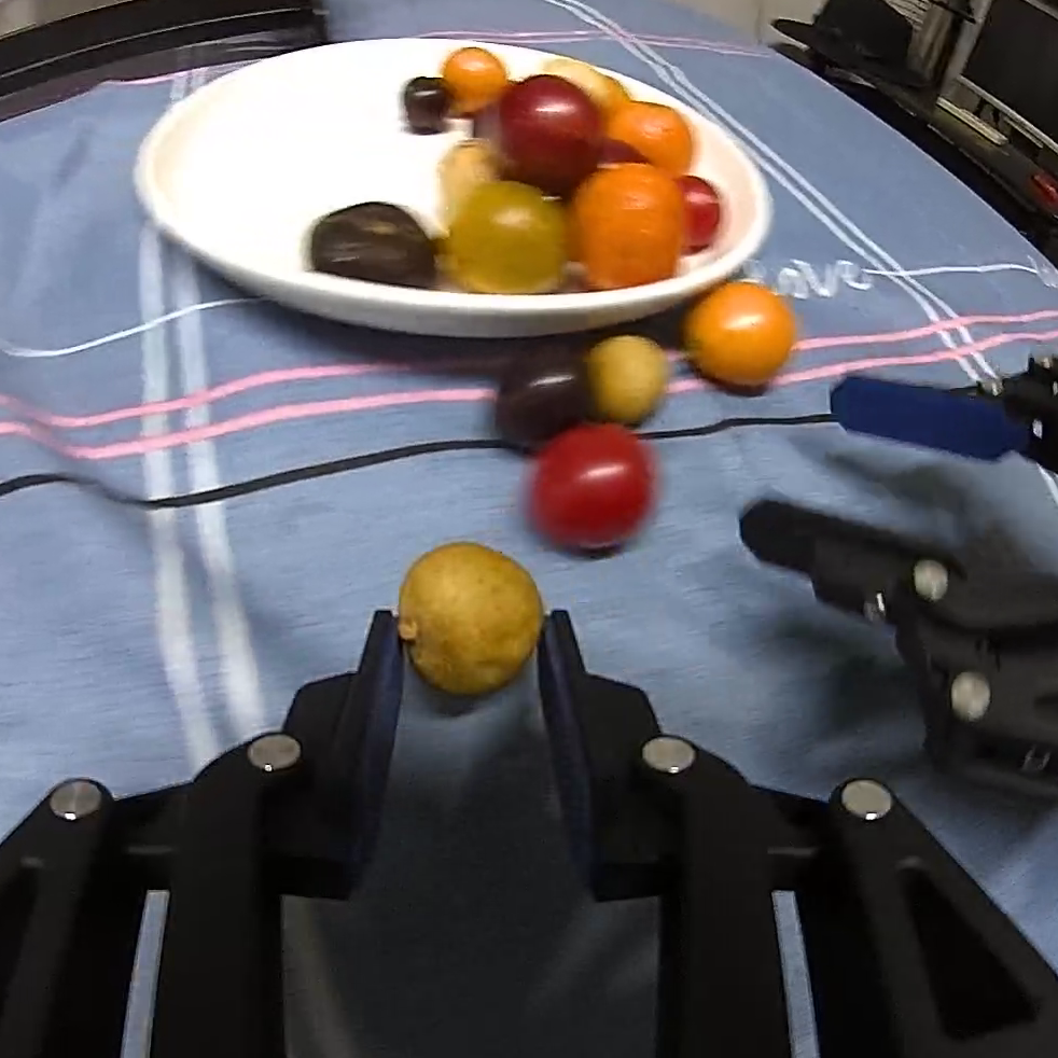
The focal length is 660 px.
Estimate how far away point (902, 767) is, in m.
0.13
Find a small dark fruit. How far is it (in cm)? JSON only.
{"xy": [422, 99], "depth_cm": 27.9}
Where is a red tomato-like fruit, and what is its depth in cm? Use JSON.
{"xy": [589, 498], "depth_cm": 15.2}
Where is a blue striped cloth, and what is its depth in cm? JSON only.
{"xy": [57, 342], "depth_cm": 19.5}
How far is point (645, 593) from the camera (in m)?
0.16
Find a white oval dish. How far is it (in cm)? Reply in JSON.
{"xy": [291, 138], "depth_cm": 27.5}
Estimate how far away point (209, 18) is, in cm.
33.6
